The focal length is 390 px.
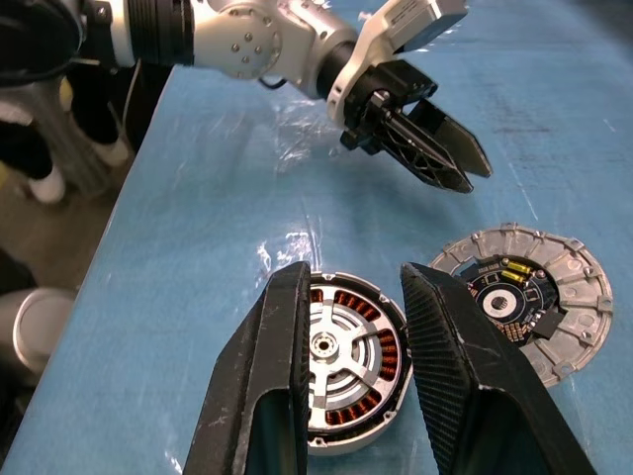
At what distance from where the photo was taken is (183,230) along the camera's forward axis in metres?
0.30

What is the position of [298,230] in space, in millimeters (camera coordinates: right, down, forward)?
(-9, -8, 300)

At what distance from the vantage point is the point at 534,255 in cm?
19.6

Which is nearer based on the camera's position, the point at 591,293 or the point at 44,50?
the point at 591,293

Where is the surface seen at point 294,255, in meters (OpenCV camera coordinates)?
(-0.012, 0.011, 0.285)

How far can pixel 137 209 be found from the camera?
1.044ft

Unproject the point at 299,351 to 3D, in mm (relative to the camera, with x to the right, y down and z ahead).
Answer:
(-2, 19, 68)

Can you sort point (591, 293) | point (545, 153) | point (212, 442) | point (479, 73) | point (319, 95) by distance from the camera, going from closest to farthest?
point (212, 442)
point (591, 293)
point (319, 95)
point (545, 153)
point (479, 73)

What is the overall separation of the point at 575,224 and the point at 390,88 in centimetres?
18.4

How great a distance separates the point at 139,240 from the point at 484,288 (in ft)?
0.79

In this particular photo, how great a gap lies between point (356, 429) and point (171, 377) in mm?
115

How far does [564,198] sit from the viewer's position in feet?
1.05

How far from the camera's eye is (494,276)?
0.21 meters

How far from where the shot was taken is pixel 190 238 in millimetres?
297

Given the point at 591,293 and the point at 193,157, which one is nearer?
the point at 591,293

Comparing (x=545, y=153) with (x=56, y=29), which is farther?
(x=545, y=153)

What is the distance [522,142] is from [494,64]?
14.9 cm

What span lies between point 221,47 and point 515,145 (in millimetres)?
274

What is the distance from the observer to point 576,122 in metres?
0.39

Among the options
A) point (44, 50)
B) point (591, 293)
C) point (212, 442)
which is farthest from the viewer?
point (44, 50)

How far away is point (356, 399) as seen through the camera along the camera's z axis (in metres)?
0.19

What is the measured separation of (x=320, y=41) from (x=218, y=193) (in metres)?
0.14

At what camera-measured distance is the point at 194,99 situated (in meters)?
0.42
